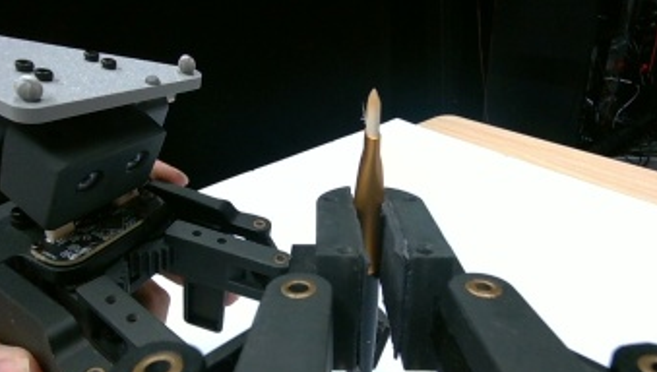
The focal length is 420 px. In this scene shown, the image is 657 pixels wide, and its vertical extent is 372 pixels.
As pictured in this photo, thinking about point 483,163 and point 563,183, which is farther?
point 483,163

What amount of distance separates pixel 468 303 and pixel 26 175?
5.14 inches

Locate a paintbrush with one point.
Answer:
(367, 173)

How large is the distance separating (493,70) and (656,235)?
136.4 centimetres

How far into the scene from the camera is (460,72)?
4.990 feet

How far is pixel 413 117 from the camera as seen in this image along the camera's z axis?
1703mm

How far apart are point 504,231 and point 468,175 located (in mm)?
112

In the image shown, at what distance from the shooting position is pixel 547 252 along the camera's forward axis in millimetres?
336

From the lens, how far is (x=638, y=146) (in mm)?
1759

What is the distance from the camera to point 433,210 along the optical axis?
0.416 metres

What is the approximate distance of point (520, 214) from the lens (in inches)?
15.35

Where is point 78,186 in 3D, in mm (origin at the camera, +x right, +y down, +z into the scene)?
(-81, 0, 136)

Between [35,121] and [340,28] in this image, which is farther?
[340,28]

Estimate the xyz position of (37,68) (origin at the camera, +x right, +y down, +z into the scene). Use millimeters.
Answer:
(-89, -36, 130)

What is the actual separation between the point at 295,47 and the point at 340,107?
287mm

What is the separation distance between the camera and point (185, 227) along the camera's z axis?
0.537ft

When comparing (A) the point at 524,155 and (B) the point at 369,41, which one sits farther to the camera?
(B) the point at 369,41

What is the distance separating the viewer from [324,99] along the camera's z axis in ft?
4.895
